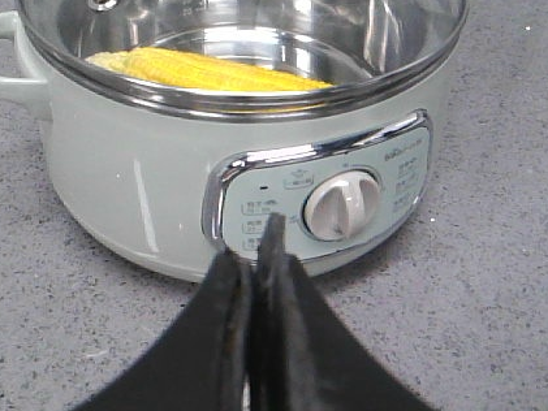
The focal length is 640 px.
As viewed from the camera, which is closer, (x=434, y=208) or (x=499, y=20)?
(x=434, y=208)

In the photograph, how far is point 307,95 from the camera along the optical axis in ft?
0.872

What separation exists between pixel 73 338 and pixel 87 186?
3.20 inches

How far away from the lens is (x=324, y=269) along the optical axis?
1.116 feet

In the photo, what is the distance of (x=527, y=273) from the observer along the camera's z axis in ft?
1.242

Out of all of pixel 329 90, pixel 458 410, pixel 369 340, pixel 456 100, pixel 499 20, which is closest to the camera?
pixel 329 90

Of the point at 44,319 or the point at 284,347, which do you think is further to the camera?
the point at 44,319

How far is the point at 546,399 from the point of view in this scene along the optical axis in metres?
0.326

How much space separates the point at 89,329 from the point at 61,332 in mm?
14

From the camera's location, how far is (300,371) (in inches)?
3.01

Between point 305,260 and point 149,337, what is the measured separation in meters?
0.093

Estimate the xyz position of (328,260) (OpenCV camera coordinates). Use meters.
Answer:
(0.028, 0.028, 0.332)

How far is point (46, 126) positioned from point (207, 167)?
104mm

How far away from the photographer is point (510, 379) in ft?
1.092

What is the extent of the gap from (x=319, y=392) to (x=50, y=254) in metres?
0.337

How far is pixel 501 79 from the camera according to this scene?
516 millimetres

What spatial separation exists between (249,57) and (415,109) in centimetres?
17.1

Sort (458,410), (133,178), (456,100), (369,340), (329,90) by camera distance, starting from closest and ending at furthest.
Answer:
(329,90)
(133,178)
(458,410)
(369,340)
(456,100)

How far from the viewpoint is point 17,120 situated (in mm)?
462

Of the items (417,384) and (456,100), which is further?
(456,100)

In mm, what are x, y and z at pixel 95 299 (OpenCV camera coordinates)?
(-98, 52, 357)

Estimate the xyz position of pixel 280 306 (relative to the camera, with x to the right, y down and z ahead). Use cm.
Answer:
(0.1, 1.5, 9.6)

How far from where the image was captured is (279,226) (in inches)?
5.65
